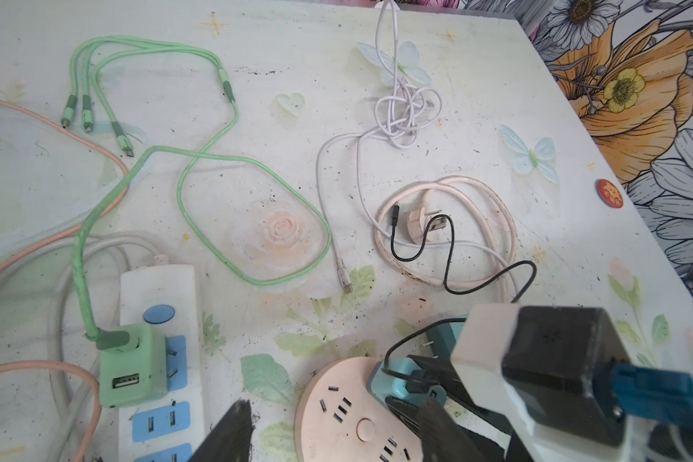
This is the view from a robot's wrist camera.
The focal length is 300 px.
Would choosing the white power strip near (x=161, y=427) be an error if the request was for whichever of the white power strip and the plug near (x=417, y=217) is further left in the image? no
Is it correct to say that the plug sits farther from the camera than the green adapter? yes
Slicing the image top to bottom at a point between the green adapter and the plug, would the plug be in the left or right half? right
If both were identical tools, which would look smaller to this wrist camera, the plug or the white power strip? the plug
